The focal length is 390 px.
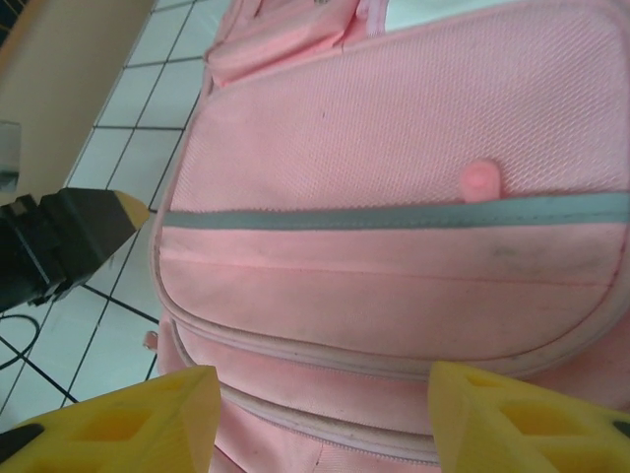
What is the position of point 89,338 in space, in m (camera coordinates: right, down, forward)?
(-0.231, 0.100, 0.395)

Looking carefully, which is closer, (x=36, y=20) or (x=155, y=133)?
(x=155, y=133)

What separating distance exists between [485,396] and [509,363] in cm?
5.2

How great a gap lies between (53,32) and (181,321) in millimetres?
584

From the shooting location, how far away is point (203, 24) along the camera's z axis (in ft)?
1.631

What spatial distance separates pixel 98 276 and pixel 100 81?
1.144ft

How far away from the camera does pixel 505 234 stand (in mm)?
129

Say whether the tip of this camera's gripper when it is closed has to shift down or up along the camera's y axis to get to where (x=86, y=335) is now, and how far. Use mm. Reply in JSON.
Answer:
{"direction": "down", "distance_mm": 63}

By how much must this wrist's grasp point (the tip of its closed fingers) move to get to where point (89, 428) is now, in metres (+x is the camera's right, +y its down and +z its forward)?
(-0.041, -0.002, -0.026)

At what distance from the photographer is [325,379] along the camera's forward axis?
0.148 m

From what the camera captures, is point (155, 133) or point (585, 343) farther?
point (155, 133)

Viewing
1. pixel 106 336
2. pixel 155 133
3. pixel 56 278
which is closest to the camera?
pixel 56 278

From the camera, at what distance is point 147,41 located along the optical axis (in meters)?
0.560

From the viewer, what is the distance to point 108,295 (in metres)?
0.403

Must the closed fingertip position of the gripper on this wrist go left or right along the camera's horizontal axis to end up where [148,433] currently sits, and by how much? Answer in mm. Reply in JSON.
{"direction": "left", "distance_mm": 29}

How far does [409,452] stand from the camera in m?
0.130

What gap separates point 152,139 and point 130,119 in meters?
0.074

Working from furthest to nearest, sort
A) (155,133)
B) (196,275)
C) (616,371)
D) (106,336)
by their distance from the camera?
(155,133) → (106,336) → (196,275) → (616,371)

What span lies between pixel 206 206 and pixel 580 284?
6.78 inches

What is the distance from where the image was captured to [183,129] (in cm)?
43.9

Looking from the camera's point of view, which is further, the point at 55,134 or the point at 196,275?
the point at 55,134

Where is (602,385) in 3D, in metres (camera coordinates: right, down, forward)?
(0.079, 0.040, 0.106)

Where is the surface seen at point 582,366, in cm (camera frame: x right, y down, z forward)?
(7.6, 3.6, 10.9)

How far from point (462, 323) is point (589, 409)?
0.200 ft

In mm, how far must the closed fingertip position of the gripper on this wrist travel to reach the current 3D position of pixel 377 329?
54

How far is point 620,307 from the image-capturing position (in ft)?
0.353

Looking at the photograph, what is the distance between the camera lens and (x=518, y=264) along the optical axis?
0.407ft
